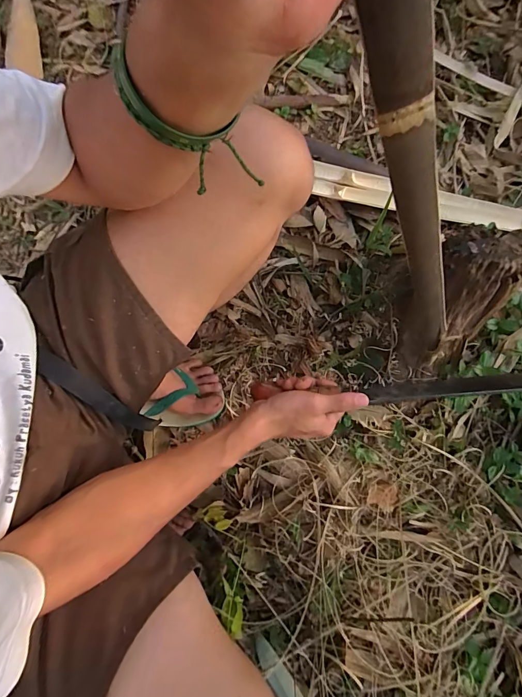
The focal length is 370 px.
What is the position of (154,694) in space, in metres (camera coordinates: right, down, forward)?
(-0.088, 0.292, 0.330)

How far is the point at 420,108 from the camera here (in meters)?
0.17

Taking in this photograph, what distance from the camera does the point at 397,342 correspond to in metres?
0.62

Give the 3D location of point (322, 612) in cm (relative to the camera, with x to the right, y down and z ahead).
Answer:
(9.7, 40.4, 57.4)

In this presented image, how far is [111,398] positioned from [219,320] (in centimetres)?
29.3

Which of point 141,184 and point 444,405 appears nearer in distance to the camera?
point 141,184

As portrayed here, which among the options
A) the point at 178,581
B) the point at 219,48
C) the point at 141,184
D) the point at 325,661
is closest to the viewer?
the point at 219,48

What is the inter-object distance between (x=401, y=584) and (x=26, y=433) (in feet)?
1.91

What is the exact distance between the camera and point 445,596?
0.59 m

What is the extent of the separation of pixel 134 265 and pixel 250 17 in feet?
0.89

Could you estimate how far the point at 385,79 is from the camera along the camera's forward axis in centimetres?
15.7

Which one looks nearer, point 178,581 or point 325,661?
point 178,581

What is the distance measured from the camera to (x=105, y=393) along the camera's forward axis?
439mm

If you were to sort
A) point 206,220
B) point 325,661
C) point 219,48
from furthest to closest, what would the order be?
point 325,661, point 206,220, point 219,48

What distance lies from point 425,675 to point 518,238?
0.65m

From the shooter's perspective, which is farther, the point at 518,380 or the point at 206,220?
the point at 518,380

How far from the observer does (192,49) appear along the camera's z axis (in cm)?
12.8

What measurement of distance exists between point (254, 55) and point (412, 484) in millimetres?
647

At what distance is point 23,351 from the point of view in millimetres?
381

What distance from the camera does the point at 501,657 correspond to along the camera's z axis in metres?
0.57

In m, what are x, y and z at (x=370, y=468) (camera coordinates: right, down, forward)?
(0.187, 0.202, 0.620)

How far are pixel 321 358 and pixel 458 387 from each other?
27.2cm

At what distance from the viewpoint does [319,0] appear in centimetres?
12.0
